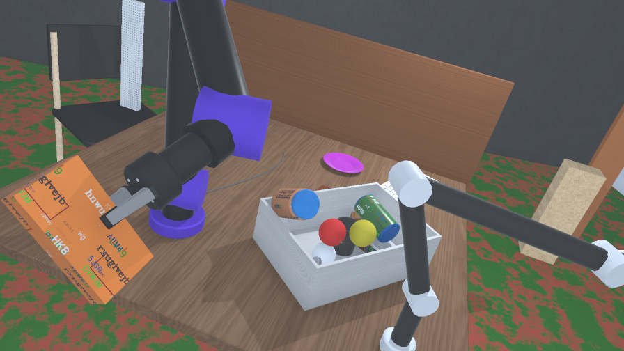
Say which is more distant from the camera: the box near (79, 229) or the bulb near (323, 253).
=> bulb
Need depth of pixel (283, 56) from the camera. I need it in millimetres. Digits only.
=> 1714
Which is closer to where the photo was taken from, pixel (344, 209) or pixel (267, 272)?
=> pixel (267, 272)
